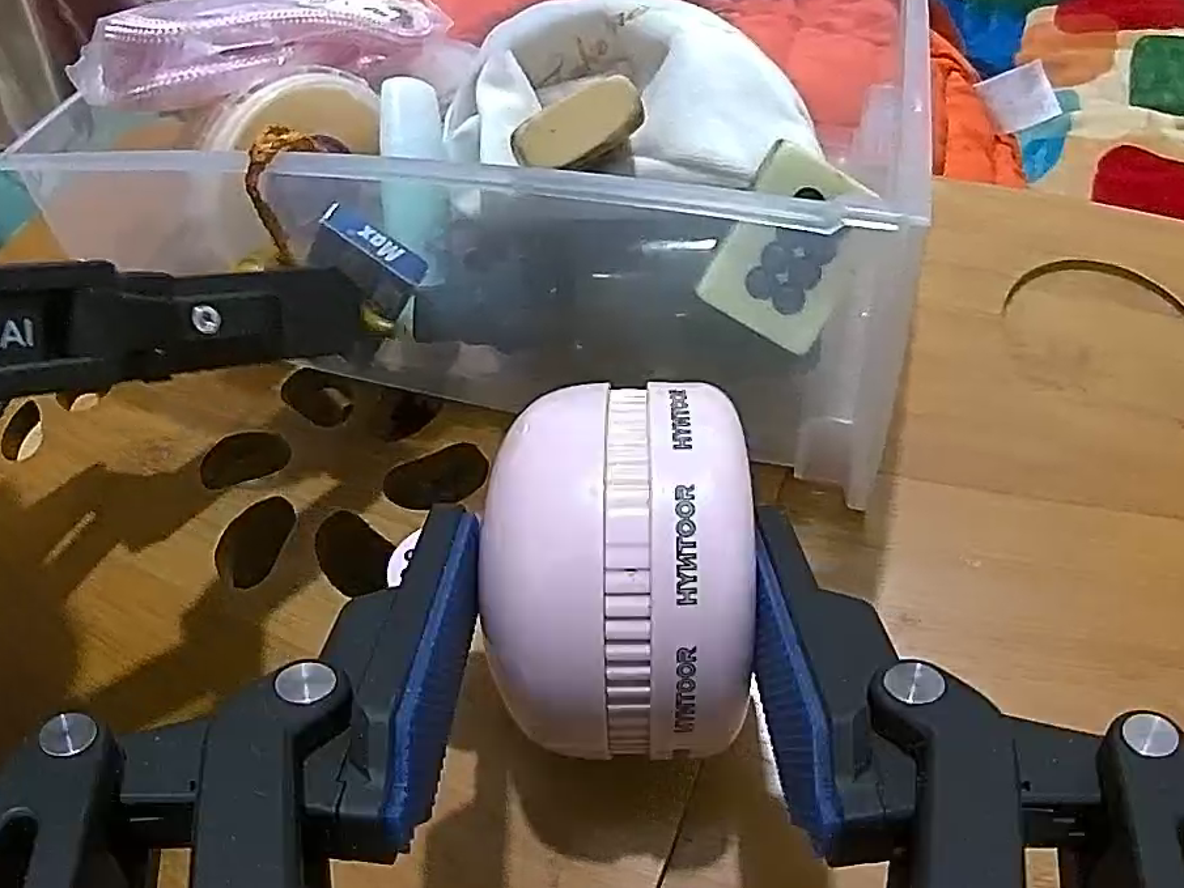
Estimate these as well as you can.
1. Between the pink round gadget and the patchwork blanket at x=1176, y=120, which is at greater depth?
The patchwork blanket
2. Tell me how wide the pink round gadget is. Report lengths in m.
Roughly 0.037 m
